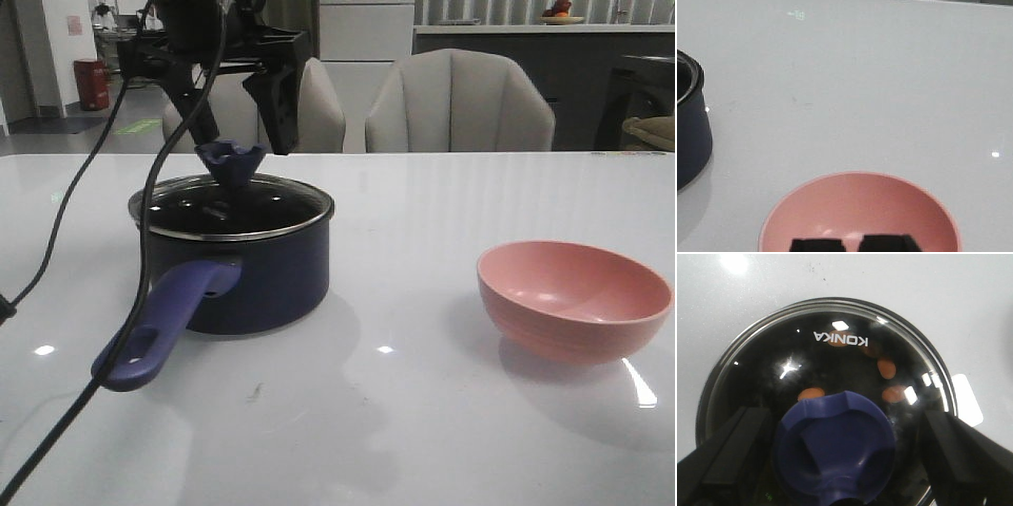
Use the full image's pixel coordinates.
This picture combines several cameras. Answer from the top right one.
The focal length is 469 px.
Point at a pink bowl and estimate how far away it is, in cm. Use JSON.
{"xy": [863, 208], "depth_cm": 37.7}
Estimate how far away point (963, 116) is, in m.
0.535
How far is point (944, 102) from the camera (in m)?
0.560
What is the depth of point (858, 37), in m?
0.717
